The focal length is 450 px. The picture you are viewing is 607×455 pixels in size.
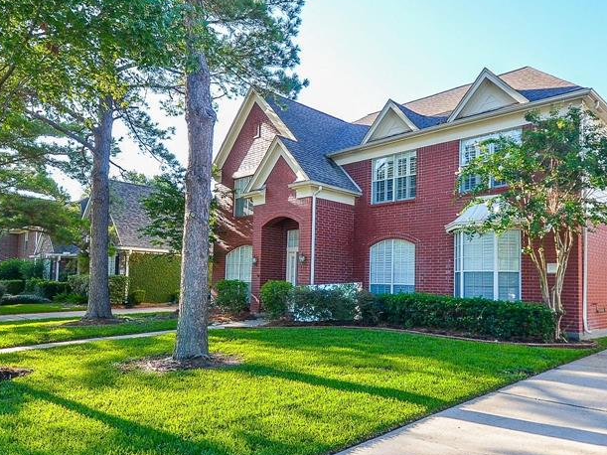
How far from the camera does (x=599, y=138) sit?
10917 mm

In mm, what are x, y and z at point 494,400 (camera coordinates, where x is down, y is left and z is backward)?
(2201, -2427, -5490)

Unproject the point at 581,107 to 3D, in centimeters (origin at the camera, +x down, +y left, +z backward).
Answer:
(-303, -708, -1118)

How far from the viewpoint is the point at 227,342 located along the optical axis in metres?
9.90

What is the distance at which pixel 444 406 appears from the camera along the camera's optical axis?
205 inches

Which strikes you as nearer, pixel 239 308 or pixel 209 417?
pixel 209 417

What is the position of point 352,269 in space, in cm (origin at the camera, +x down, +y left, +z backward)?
(150, -175, -1577)

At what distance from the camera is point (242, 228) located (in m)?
18.1

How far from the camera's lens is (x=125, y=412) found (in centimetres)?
502

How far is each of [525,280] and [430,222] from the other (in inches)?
132

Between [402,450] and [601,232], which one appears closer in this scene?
[402,450]

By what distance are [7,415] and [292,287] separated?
9.18 m

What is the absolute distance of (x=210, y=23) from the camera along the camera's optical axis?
931 cm

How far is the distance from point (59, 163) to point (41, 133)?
1149mm

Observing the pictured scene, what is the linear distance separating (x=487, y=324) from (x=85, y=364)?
8436mm

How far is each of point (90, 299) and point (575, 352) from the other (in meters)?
13.3

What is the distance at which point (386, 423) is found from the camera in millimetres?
4567

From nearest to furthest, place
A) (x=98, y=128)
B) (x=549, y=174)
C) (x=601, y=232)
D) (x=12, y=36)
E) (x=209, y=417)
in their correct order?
(x=209, y=417), (x=12, y=36), (x=549, y=174), (x=601, y=232), (x=98, y=128)

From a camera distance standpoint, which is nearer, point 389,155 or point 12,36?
point 12,36

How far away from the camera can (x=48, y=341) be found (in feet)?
34.5

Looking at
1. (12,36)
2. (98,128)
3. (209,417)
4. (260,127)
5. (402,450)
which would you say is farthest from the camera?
(260,127)

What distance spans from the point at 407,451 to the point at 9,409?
14.4 ft

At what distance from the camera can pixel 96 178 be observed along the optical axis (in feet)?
49.0
